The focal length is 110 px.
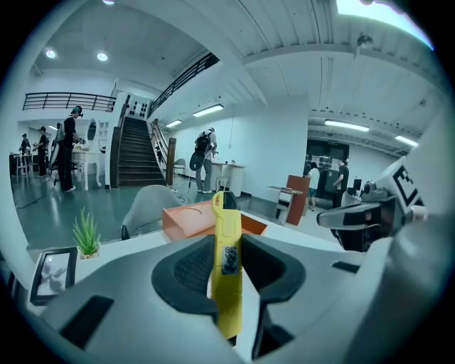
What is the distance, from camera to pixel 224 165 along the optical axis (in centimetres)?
308.9

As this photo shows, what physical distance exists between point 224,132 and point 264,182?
1.93 meters

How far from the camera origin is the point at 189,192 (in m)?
2.56

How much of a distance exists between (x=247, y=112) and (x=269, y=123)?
79.0 centimetres

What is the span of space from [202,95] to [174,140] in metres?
1.48

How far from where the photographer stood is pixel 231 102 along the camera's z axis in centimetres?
278.6

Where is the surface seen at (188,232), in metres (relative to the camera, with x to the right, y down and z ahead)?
(-0.093, 0.120, 0.234)

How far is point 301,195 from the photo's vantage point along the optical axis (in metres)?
2.03

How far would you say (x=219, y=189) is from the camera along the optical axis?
3063 mm

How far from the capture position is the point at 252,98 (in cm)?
242.6

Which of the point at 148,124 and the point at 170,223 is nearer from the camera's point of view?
the point at 170,223

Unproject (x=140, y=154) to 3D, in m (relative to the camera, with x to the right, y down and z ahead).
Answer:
(-2.937, -0.933, 2.976)

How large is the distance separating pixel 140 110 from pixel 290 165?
30.349ft

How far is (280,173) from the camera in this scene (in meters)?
2.35

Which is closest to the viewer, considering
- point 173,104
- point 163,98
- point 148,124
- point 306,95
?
point 306,95

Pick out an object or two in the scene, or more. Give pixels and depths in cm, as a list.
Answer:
- box (195, 217): 31.5 cm
- knife (227, 263): 8.6 cm

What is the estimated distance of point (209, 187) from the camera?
268.4 cm

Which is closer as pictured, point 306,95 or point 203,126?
point 306,95
